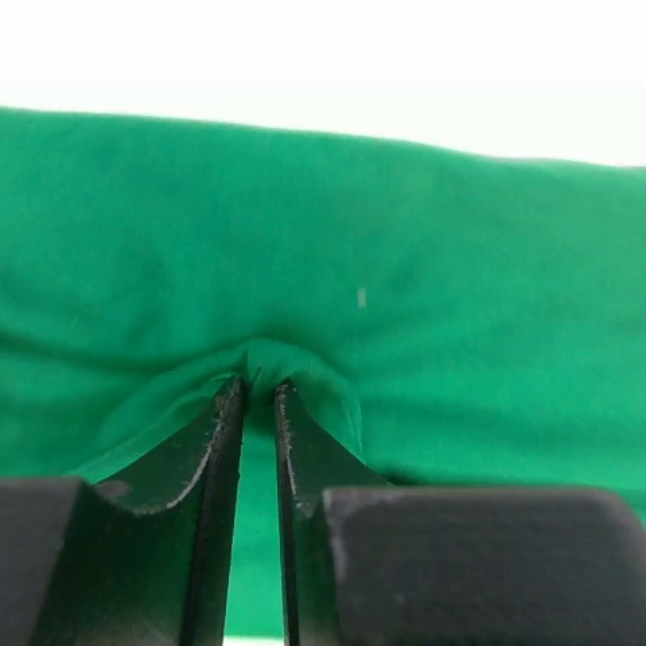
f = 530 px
### How far is the green cloth seen at 61,276 laterally from where the fingertips are? No need to be exact.
Left 2 inches

### Given the gripper's current pointing direction, how far ahead of the fingertips is the green cloth seen at 61,276? No need to be exact.
1 inch

